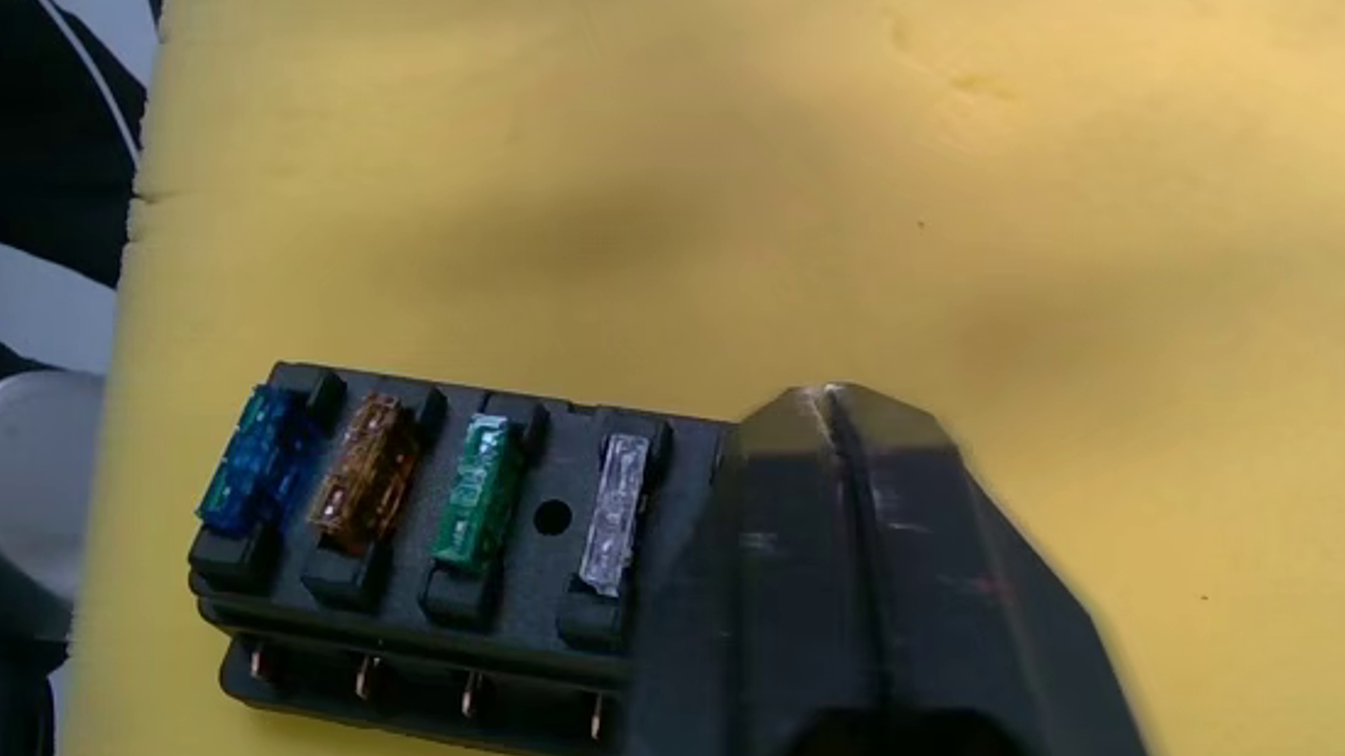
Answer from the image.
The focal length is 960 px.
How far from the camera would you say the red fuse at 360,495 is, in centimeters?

11.9

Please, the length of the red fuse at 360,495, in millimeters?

19

